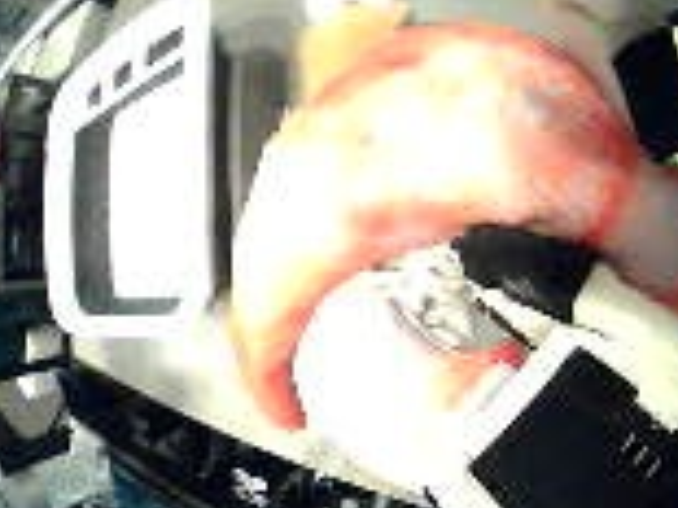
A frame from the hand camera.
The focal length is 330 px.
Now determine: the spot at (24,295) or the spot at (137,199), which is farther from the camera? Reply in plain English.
Between the spot at (137,199) and the spot at (24,295), the one that lies farther from the camera is the spot at (24,295).
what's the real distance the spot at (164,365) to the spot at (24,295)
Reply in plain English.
The distance from the spot at (164,365) to the spot at (24,295) is 190.3 cm.
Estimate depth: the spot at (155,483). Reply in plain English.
Relative to the camera, the spot at (155,483) sits at a depth of 37.9 cm.
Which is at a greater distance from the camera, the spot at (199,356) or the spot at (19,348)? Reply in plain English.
Of the two, the spot at (199,356) and the spot at (19,348), the farther is the spot at (19,348).
